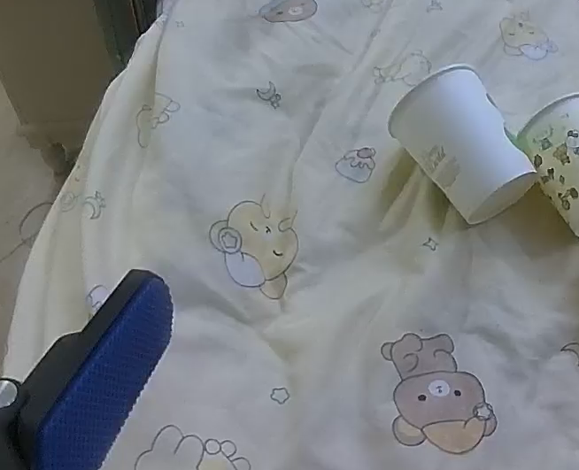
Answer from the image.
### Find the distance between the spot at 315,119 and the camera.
About 15.4 inches.

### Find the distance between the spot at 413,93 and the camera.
About 12.5 inches.

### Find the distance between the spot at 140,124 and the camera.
About 13.7 inches.

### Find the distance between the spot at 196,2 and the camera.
About 17.4 inches.

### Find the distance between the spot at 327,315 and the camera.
About 12.1 inches.

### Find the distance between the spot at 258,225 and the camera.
About 13.2 inches.

